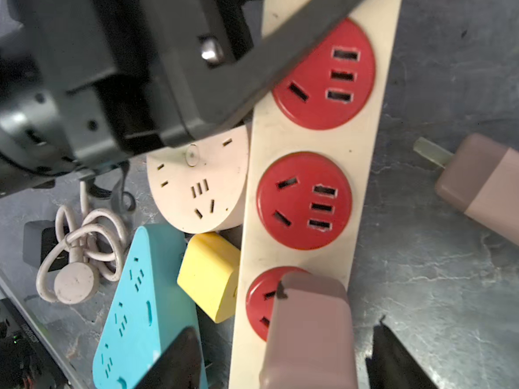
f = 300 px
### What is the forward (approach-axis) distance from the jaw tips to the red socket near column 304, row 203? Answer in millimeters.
30

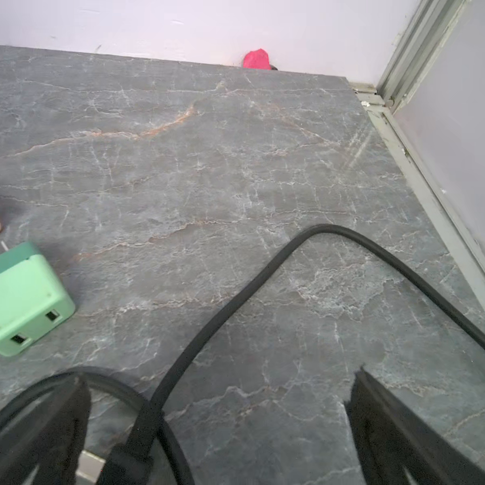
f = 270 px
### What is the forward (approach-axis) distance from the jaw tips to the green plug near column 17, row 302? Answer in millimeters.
50

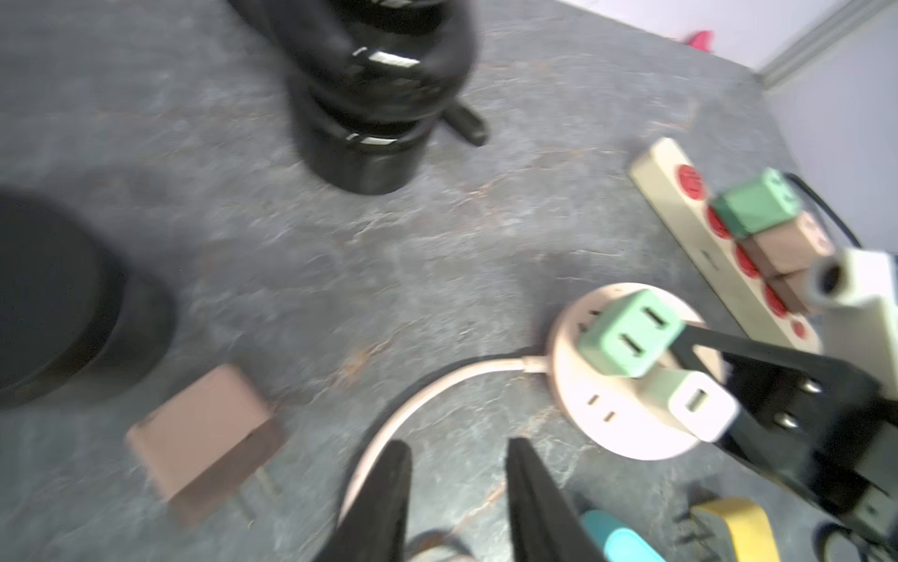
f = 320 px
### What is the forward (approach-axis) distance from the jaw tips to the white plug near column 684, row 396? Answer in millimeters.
53

